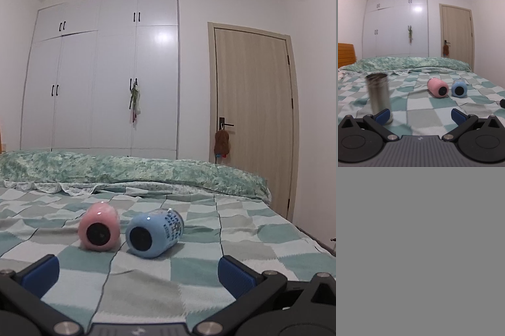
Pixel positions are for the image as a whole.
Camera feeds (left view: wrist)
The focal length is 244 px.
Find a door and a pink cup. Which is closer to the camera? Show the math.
Door: pixel (253, 110), depth ≈ 210.5 cm
Pink cup: pixel (99, 227), depth ≈ 45.5 cm
Compare the depths: 45.5 < 210.5
Answer: pink cup
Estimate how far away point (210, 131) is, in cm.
220.7
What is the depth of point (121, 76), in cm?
225.9
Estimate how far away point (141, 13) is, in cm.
210.3
